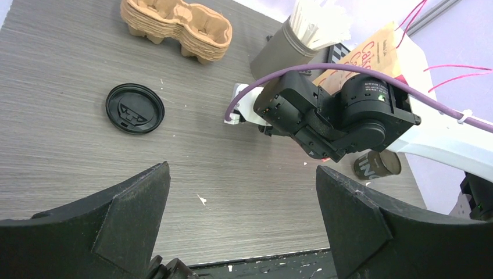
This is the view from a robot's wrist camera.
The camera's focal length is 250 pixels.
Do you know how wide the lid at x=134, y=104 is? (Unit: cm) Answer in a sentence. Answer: The real-world width of the lid at x=134, y=104 is close to 9.2 cm.
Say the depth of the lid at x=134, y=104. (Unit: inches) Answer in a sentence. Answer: The z-distance from the camera to the lid at x=134, y=104 is 17.1 in.
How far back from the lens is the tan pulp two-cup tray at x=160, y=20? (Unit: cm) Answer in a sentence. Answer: The estimated depth of the tan pulp two-cup tray at x=160, y=20 from the camera is 45.6 cm.
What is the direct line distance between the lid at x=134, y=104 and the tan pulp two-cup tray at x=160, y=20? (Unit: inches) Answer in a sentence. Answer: The real-world distance between the lid at x=134, y=104 and the tan pulp two-cup tray at x=160, y=20 is approximately 6.4 in.
